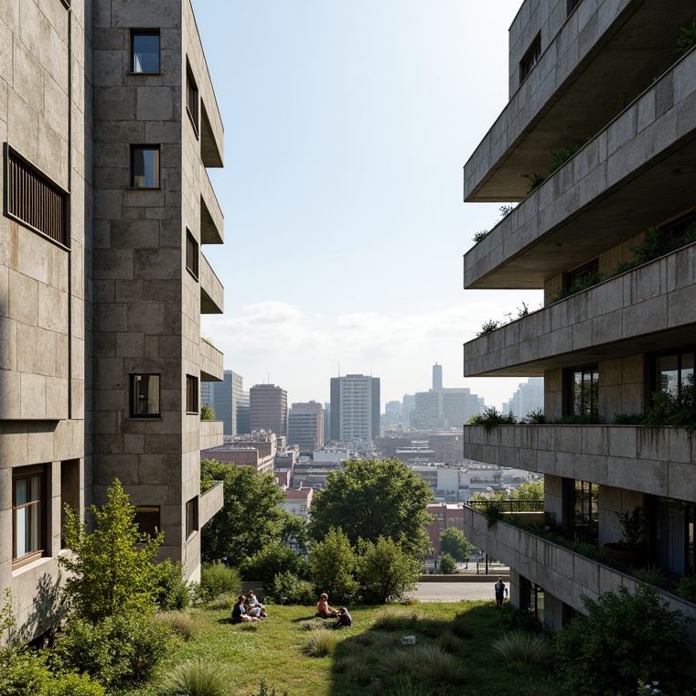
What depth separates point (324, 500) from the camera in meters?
63.3

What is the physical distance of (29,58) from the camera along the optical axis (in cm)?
1566

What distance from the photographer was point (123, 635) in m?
15.9

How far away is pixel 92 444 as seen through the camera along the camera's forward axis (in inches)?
848

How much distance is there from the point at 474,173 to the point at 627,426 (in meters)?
15.7

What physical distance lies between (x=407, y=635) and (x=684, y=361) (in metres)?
12.3

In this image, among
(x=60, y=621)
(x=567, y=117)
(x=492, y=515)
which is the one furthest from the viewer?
(x=492, y=515)

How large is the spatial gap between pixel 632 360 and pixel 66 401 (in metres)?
16.3

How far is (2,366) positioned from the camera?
45.6ft

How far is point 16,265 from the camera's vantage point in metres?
14.7

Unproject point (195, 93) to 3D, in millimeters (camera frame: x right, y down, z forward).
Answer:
(-6097, -10123, 26267)

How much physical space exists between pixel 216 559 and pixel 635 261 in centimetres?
3636

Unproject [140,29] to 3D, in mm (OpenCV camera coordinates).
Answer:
(-7090, -10851, 22406)

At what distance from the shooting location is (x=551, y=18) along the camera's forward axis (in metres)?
22.8

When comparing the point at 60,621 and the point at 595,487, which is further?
the point at 595,487

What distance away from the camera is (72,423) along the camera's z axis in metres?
18.7

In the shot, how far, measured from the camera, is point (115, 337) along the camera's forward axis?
22021mm

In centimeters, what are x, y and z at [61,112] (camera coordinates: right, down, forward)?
(-789, -647, 1800)

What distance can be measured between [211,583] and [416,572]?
461 inches

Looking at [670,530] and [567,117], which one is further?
[567,117]

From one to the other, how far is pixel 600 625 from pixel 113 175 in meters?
19.3

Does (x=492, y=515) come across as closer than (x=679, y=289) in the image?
No

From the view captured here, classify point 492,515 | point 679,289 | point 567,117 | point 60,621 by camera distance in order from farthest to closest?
point 492,515
point 567,117
point 60,621
point 679,289
